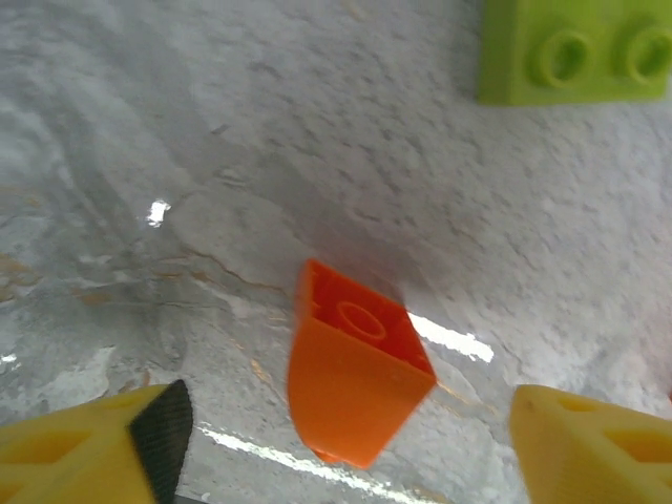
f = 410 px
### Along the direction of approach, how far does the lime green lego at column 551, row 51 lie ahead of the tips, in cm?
1.5cm

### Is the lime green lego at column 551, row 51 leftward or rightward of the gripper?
Right

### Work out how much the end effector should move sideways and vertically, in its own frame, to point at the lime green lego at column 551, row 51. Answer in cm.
3.7cm to the right, 7.3cm up

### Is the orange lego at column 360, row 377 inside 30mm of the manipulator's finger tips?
Yep

